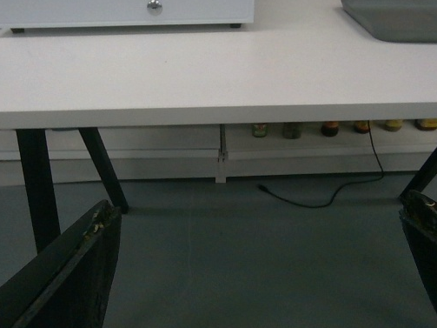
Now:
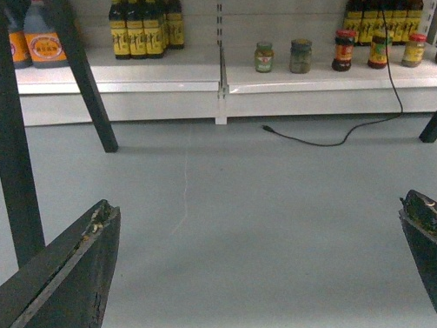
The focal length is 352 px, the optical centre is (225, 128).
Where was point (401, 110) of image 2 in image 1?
[382, 169]
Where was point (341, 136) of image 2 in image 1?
[329, 196]
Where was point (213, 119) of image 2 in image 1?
[213, 178]
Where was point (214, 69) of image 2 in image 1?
[214, 131]
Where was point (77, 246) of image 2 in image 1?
on the gripper
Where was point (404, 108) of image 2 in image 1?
[384, 168]
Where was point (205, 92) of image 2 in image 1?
[206, 158]
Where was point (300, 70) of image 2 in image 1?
[292, 136]
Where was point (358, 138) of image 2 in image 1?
[345, 199]
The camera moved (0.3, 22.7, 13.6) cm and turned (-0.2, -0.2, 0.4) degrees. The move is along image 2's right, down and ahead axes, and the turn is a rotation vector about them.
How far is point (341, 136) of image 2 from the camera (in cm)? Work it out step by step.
Same point in image 1: (329, 196)
Lens distortion: small
With the camera's turn undone = (329, 196) rotated by (0.2, 0.2, -0.4) degrees = (331, 194)
Shift in y = 194 - 136 = 58 px
Pixels from centre = 194 - 128 = 66 px
Depth = (focal length * move down - pixels from centre * move ahead) / shift = (352 * 22.7 - 66 * 13.6) / 58 = (7990.4 - 897.6) / 58 = 7092.8 / 58 = 122.3 cm
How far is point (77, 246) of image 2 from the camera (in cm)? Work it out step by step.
Same point in image 1: it moves with the camera, so can't triangulate
Estimated depth: about 7.9 cm
